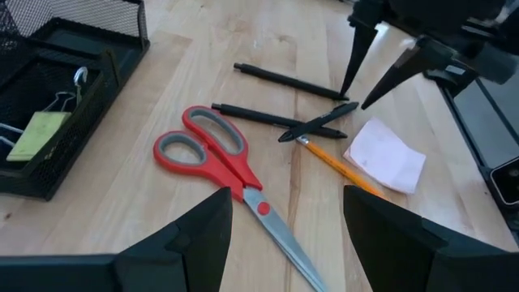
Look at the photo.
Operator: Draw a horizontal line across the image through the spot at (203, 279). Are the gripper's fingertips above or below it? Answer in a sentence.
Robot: The gripper's fingertips appear above the spot at (203, 279) in the image.
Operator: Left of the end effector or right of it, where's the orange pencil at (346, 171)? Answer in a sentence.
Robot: To reach the orange pencil at (346, 171), the hand has to go right.
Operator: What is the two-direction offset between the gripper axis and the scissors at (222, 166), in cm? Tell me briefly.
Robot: It's 4.3 centimeters to the left and 3.2 centimeters down.
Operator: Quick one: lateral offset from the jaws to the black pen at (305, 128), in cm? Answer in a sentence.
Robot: Seen from the wrist camera, the black pen at (305, 128) is offset from the fingertips by 3.2 centimeters to the right.
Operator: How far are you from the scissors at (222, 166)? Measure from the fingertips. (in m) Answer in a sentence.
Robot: The distance from the fingertips to the scissors at (222, 166) is 0.114 meters.
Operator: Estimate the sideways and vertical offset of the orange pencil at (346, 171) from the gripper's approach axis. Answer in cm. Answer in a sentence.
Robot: It's 6.9 centimeters to the right and 4.9 centimeters down in the gripper's frame.
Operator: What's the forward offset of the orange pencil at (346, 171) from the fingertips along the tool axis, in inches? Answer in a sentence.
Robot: The forward distance from the fingertips along the gripper's axis to the orange pencil at (346, 171) is 5.0 inches.
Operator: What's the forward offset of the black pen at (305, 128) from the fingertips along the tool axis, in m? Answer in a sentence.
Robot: Projected onto the approach axis, the distance from the fingertips to the black pen at (305, 128) comes to 0.151 meters.
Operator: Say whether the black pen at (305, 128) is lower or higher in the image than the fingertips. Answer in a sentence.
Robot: In the image, the black pen at (305, 128) appears higher than the fingertips.
